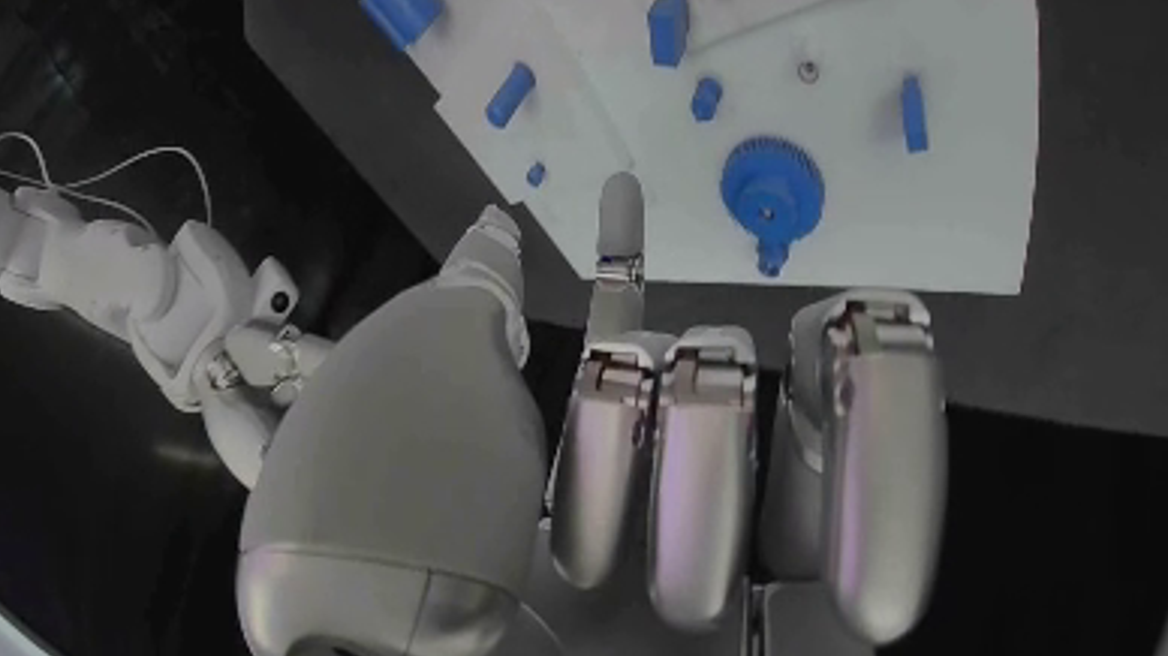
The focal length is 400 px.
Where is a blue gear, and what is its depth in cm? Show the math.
Position in the image: (766, 194)
Endpoints: (746, 139), (799, 240)
Span in the image = sqrt((799 - 746)^2 + (240 - 139)^2) = 114 px
Real span ≈ 5.6 cm
Depth = focal length * real span / span in the image = 400 * 5.6 / 114 = 19.6 cm
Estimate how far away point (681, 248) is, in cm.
29.5
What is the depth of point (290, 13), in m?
0.361
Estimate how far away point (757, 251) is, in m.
0.231
